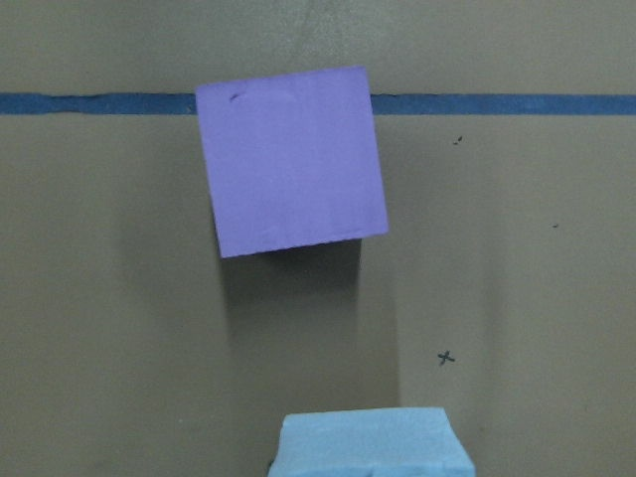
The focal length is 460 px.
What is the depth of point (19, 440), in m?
0.213
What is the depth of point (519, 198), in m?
0.227
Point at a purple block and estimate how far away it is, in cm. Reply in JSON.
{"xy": [290, 149], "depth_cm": 15.8}
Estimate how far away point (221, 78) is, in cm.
21.5
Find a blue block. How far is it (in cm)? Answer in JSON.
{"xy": [400, 441], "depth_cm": 14.4}
